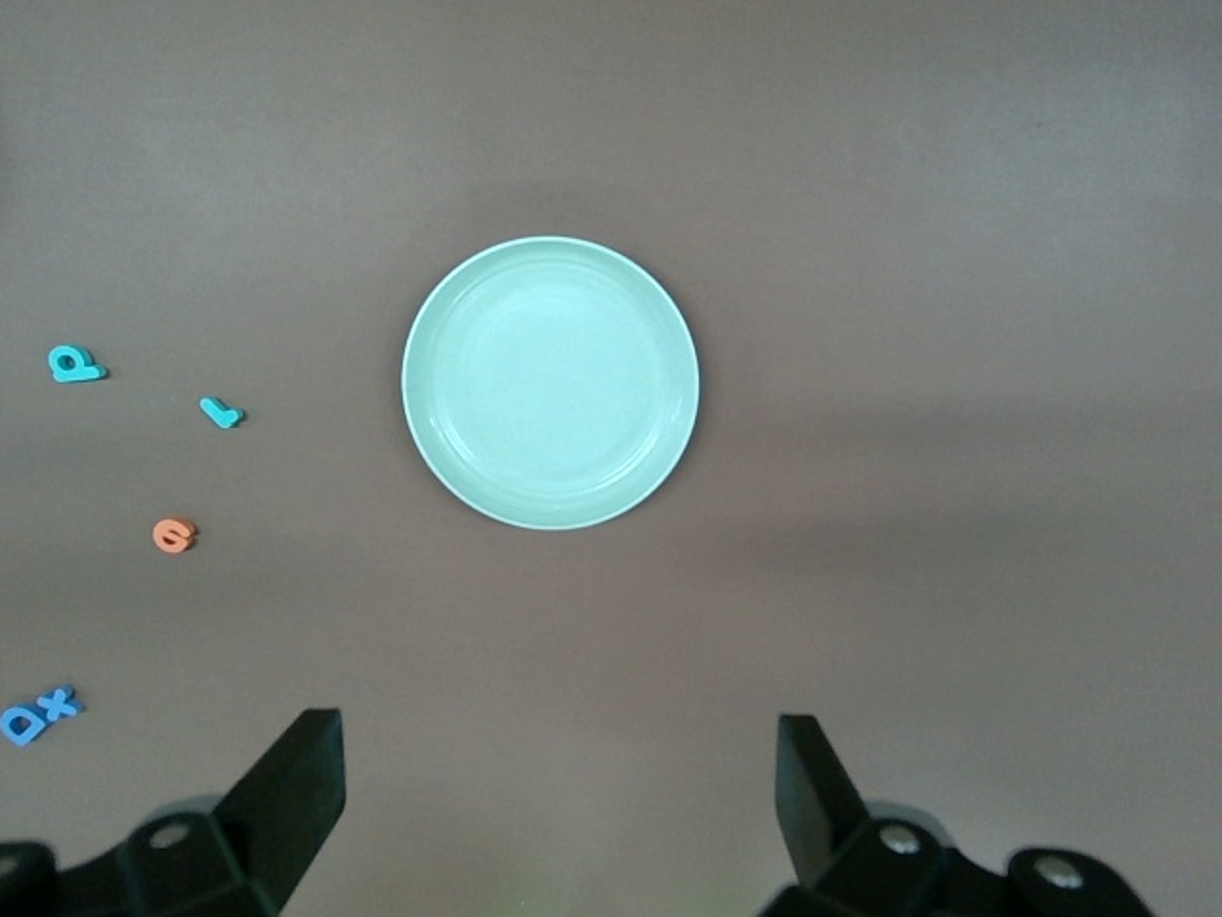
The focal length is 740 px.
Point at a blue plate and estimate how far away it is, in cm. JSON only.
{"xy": [554, 373], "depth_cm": 51.1}
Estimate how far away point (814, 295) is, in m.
0.50
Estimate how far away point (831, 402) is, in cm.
52.2
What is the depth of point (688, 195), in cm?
48.7
